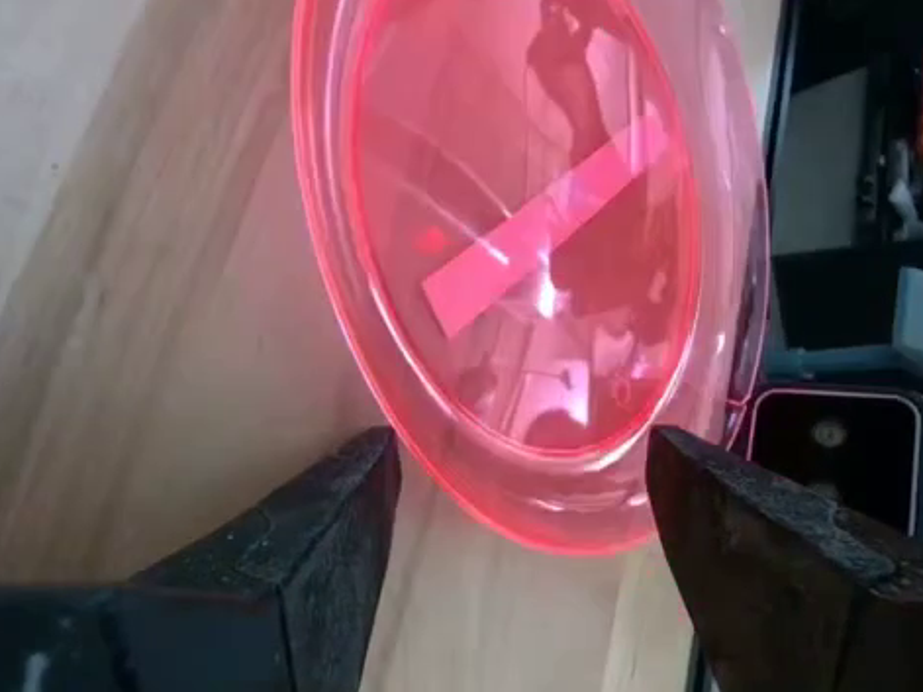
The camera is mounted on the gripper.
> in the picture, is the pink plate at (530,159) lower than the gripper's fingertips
No.
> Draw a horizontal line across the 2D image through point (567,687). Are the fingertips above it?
Yes.
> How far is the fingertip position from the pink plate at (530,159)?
0.063m.
